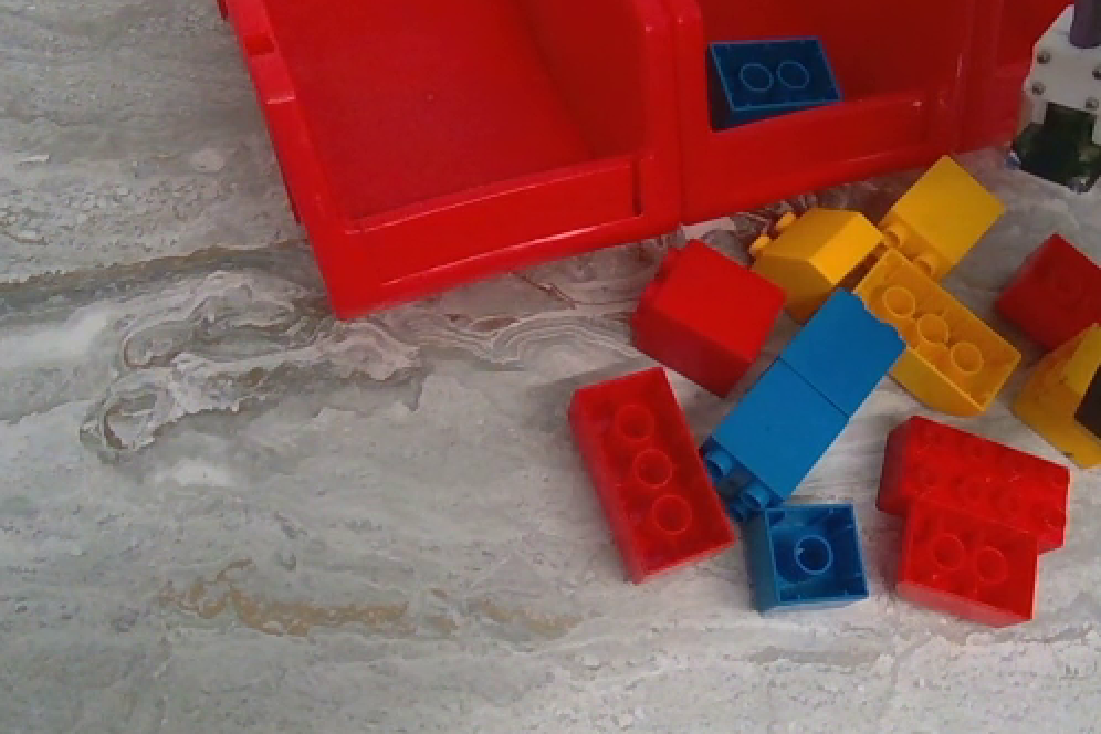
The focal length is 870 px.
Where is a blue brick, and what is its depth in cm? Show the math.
Position in the image: (845, 345)
Opposite edges: (810, 321), (880, 379)
Size in pixels = √((880 − 810)² + (379 − 321)²) = 91 px
True size ≈ 3.1 cm
Distance from the camera = focal length × true size / size in pixels = 870 × 3.1 / 91 = 29.6 cm
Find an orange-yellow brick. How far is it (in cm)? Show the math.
Position in the image: (953, 365)
Opposite edges: (861, 285), (995, 397)
Size in pixels = √((995 − 861)² + (397 − 285)²) = 175 px
True size ≈ 6.4 cm
Distance from the camera = focal length × true size / size in pixels = 870 × 6.4 / 175 = 31.8 cm
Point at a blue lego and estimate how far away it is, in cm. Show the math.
Position in the image: (801, 549)
Opposite edges: (750, 565), (862, 547)
Size in pixels = √((862 − 750)² + (565 − 547)²) = 113 px
True size ≈ 3.7 cm
Distance from the camera = focal length × true size / size in pixels = 870 × 3.7 / 113 = 28.5 cm
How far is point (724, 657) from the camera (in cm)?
28.6
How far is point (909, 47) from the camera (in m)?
0.327
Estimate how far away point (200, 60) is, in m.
0.312
